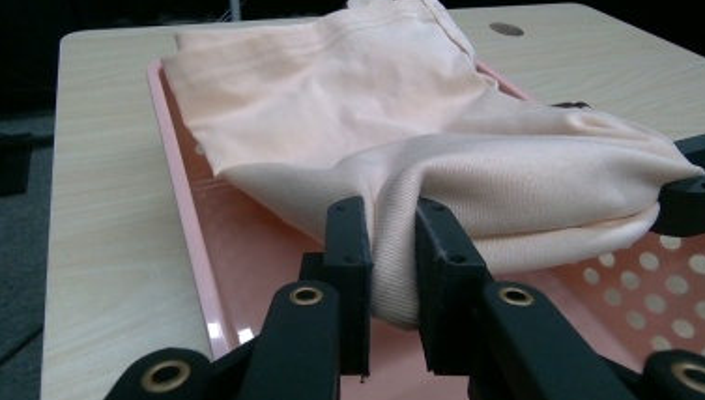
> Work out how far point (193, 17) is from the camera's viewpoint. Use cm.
I'd estimate 221.7 cm.
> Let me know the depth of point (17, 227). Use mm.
1098 mm or so.
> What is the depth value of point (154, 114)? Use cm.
It's 33.8 cm away.
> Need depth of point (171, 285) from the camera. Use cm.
Point (171, 285) sits about 22.4 cm away.
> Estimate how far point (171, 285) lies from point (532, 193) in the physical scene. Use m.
Roughly 0.195 m.
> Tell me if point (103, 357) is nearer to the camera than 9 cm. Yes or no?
no
